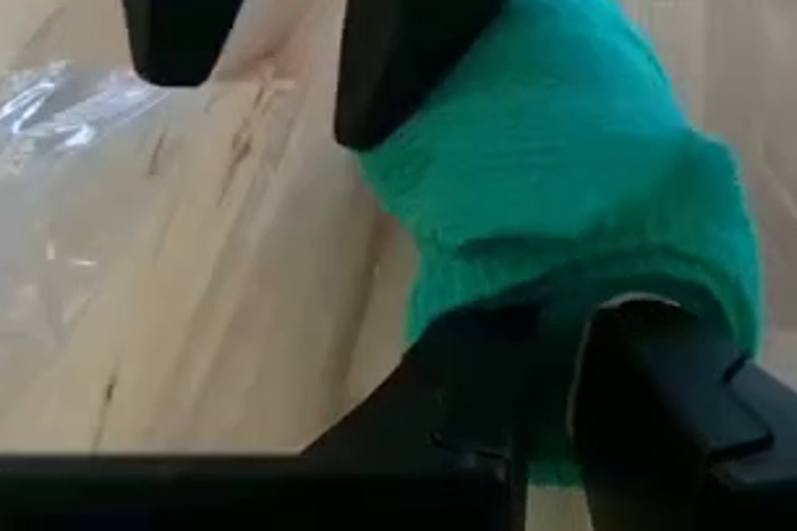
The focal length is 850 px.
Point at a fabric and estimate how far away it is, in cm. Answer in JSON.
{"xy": [550, 173], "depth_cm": 9.2}
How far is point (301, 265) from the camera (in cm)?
15.3
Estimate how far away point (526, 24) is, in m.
0.106
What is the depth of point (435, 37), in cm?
9.8
